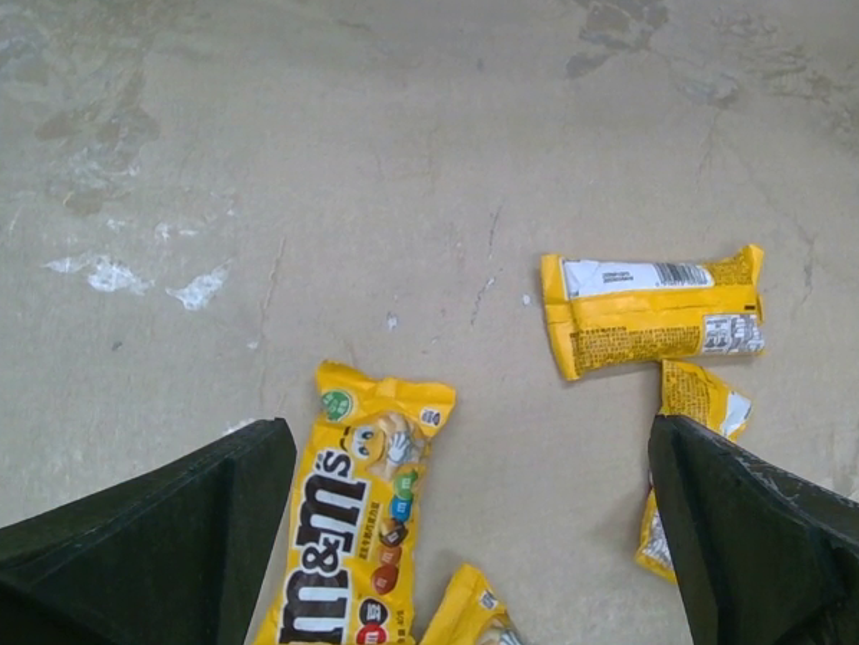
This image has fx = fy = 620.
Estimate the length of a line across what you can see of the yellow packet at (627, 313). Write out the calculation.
Real span ≈ 12.0 cm
Edge pixels: (546, 318), (760, 307)
Span in the image = sqrt((760 - 546)^2 + (318 - 307)^2) = 214 px
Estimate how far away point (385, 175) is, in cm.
31.5
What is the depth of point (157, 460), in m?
0.259
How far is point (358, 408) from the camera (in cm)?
26.8
